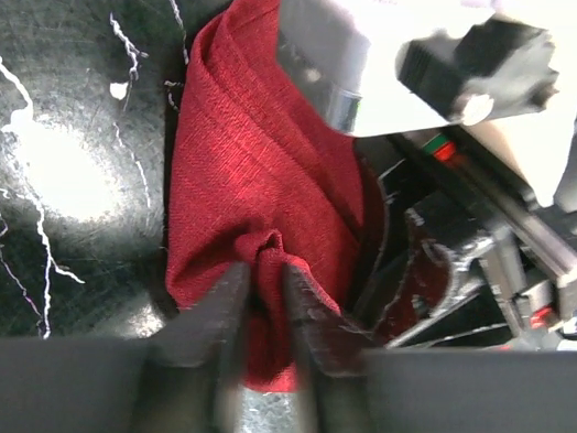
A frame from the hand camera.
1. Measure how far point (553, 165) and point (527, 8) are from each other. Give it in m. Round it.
0.05 meters
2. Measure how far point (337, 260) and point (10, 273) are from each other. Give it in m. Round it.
0.12 meters
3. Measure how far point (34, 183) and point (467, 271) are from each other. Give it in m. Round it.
0.13 meters
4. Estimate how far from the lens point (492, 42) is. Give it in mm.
72 millimeters
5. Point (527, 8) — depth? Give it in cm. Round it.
7 centimeters
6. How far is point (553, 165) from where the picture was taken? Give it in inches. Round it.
4 inches
